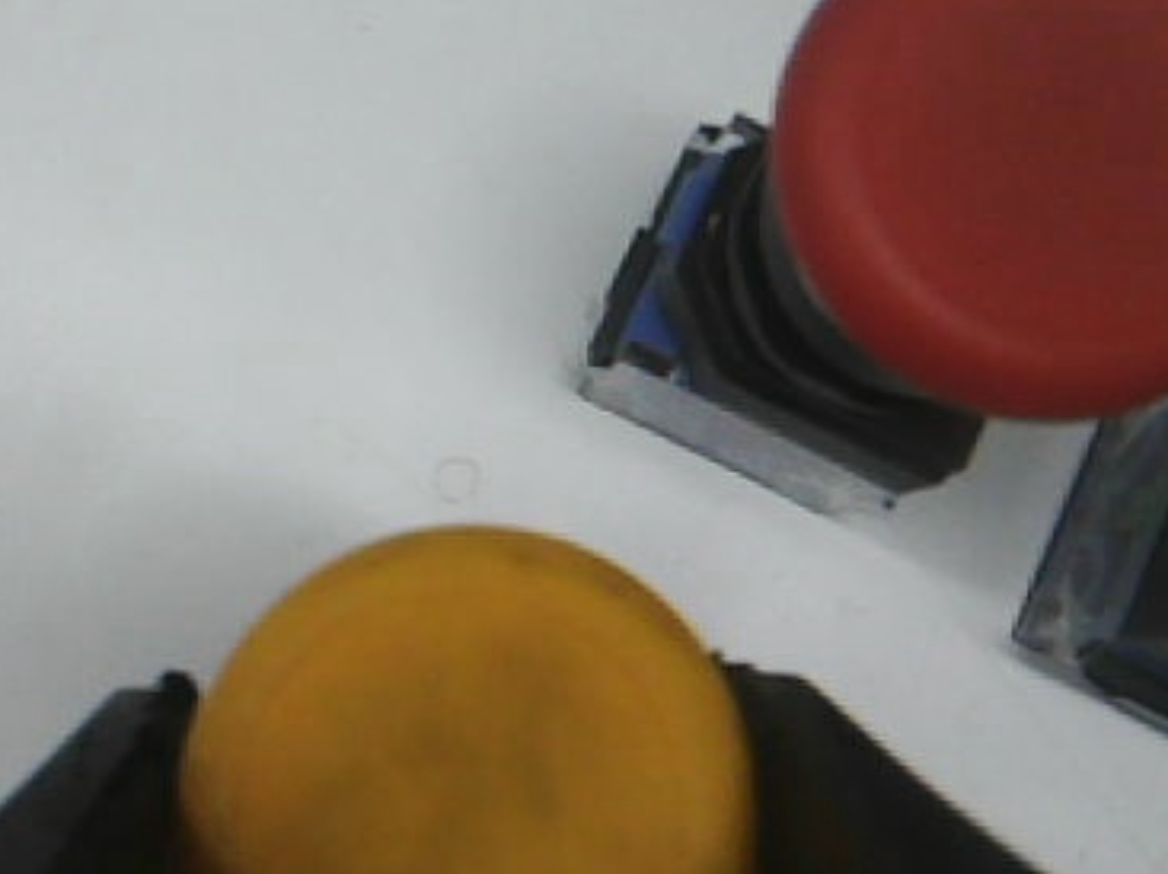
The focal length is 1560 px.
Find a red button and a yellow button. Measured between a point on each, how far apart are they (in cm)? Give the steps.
Red button: at (1038, 141), depth: about 11.1 cm
Yellow button: at (473, 773), depth: about 10.5 cm
Gap in the image plane: about 5.9 cm
Depth gap = 11.1 - 10.5 = 0.6 cm
Distance = sqrt(gap in the image plane^2 + depth gap^2) = sqrt(5.9^2 + 0.6^2) = 5.9 cm
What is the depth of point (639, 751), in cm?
10.6
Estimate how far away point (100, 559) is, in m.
0.17
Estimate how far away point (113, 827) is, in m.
0.10
